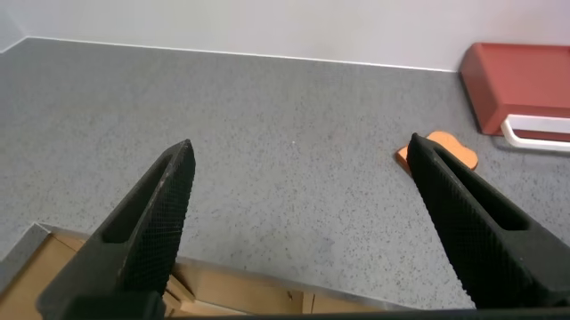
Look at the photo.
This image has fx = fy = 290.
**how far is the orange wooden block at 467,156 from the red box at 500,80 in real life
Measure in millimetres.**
181 mm.

